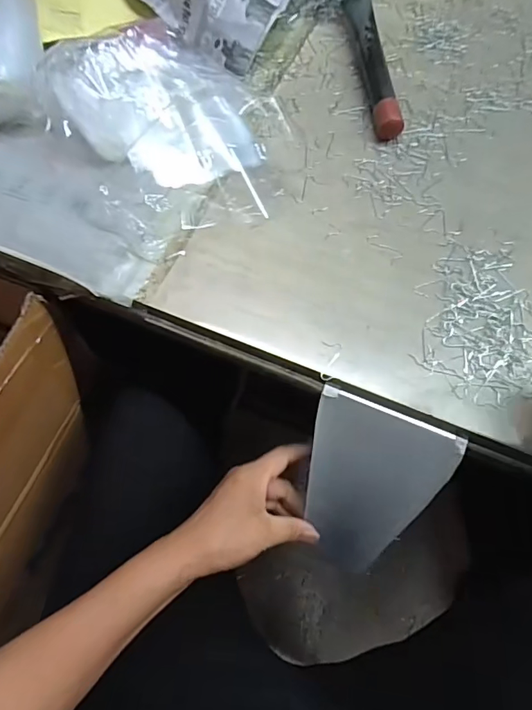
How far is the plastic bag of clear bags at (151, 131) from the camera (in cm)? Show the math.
Opposite edges: (45, 51), (274, 194)
Physical size ~ 27.1 cm
Size in the image = sqrt((274 - 45)**2 + (194 - 51)**2) = 270 px
Focal length ~ 460 px
Distance from the camera = focal length * physical size / size in the image = 460 * 27.1 / 270 = 46.2 cm
